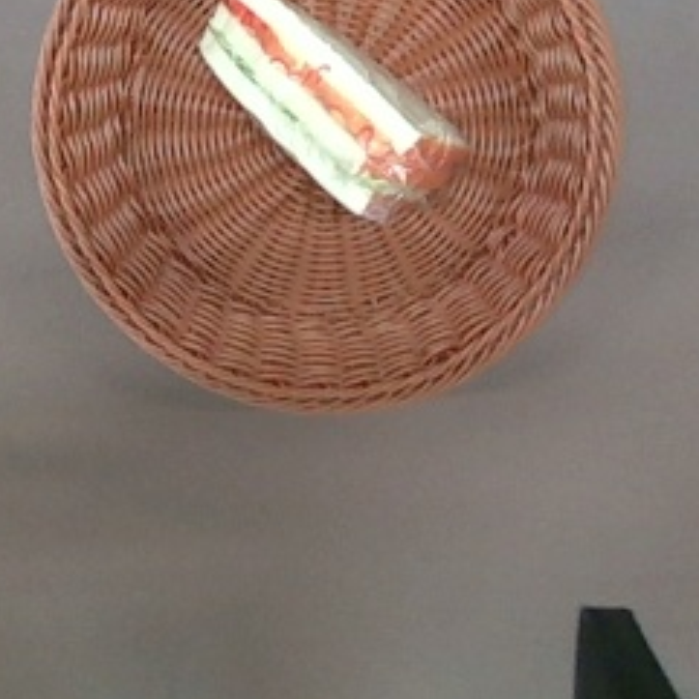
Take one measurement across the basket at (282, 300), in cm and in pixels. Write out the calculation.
True size: about 28.9 cm
Edges: (36, 118), (619, 118)
Size in the image = 619 - 36 = 583 px
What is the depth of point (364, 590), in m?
0.68
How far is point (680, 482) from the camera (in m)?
0.66
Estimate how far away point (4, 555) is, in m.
0.68
